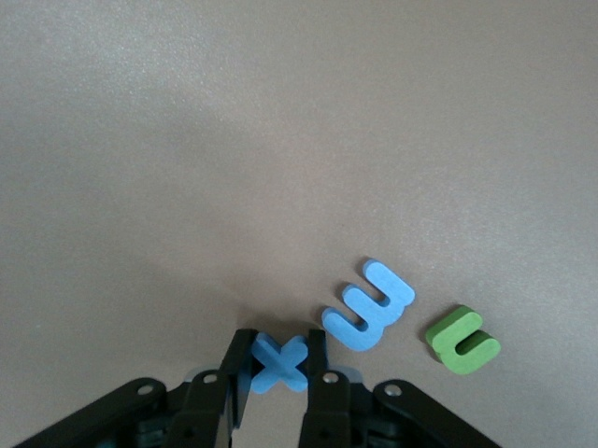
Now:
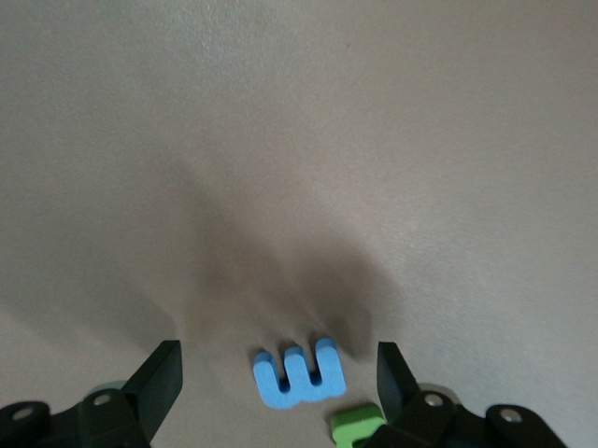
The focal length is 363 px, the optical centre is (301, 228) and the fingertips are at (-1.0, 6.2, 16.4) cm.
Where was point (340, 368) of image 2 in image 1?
[396, 276]
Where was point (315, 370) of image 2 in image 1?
[379, 294]
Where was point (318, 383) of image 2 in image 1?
[387, 302]
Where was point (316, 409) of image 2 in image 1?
[404, 328]
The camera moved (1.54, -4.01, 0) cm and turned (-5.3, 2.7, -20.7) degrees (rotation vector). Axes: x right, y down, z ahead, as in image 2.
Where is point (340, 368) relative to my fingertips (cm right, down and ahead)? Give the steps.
Match in image 1: (396, 276)
Lens distortion: small
Without the rotation = (396, 276) rotated by (5.3, -2.7, 20.7) degrees = (361, 269)
Shift in y = 269 − 368 = -99 px
Pixels from centre = 269 − 228 = 41 px
Depth = (focal length × move down − pixels from centre × move ahead) ÷ shift = (363 × (-4.01) − 41 × 0) ÷ (-99) = (-1455.63 − 0) ÷ (-99) = -1455.63 ÷ (-99) = 14.7 cm
Right of the camera = (x − centre x) × depth ÷ focal length = (340 − 301) × 14.7 ÷ 363 = 1.6 cm
Down from the camera = (y − centre y) × depth ÷ focal length = (368 − 228) × 14.7 ÷ 363 = 5.7 cm
Offset = (right, down, depth) − fingertips = (1.6, 5.7, 14.7) − (-1.0, 6.2, 16.4) = (2.6, -0.5, -1.7) cm
Between the fingers? maybe
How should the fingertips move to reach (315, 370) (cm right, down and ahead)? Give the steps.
Match in image 1: (379, 294)
Lens distortion: small
Without the rotation = (379, 294) rotated by (5.3, -2.7, 20.7) degrees = (339, 280)
Shift in y = 280 − 370 = -90 px
Pixels from centre = 280 − 228 = 52 px
Depth = (focal length × move down − pixels from centre × move ahead) ÷ shift = (363 × (-4.01) − 52 × 0) ÷ (-90) = (-1455.63 − 0) ÷ (-90) = -1455.63 ÷ (-90) = 16.2 cm
Right of the camera = (x − centre x) × depth ÷ focal length = (315 − 301) × 16.2 ÷ 363 = 0.6 cm
Down from the camera = (y − centre y) × depth ÷ focal length = (370 − 228) × 16.2 ÷ 363 = 6.3 cm
Offset = (right, down, depth) − fingertips = (0.6, 6.3, 16.2) − (-1.0, 6.2, 16.4) = (1.6, 0.1, -0.2) cm
Between the fingers? yes
